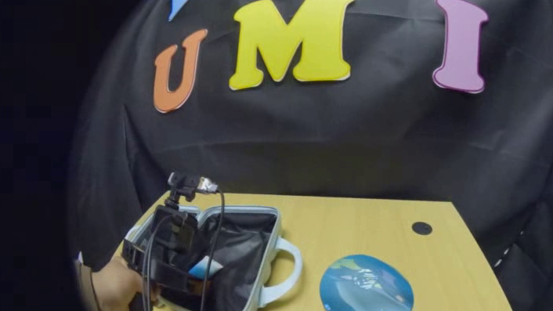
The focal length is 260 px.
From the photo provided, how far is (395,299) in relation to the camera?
0.068 meters

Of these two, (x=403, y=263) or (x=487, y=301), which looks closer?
(x=487, y=301)

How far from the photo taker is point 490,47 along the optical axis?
0.498 meters

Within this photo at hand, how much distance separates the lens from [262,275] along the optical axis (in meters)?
0.411

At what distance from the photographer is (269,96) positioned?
73.6cm

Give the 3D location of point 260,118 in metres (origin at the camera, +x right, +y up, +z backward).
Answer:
(-0.051, 0.125, -0.762)

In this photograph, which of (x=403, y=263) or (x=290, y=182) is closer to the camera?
(x=403, y=263)

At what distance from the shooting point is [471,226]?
678 millimetres

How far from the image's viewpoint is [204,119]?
2.647 ft

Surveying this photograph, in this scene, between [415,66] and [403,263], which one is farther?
[415,66]

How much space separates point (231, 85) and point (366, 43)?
39.5cm

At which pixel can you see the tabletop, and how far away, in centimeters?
(364, 231), 57.9 centimeters

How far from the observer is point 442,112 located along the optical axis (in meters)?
0.599

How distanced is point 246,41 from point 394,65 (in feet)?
1.388

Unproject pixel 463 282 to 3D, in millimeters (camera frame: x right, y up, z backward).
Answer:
(373, -280, -358)

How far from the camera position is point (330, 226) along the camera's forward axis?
2.024 ft

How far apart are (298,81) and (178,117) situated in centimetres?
42.4

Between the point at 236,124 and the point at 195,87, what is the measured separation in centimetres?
21.0
